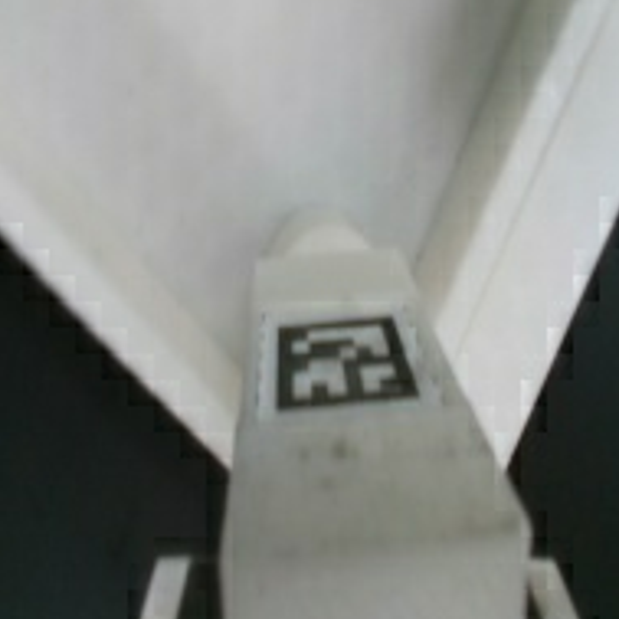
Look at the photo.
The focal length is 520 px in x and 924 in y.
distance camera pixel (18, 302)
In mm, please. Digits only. 137
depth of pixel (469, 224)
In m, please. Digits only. 0.124
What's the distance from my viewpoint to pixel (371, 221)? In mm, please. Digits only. 143
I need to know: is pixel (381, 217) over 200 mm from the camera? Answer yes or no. No.
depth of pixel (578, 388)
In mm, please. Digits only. 159
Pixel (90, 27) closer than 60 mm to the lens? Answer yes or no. No.
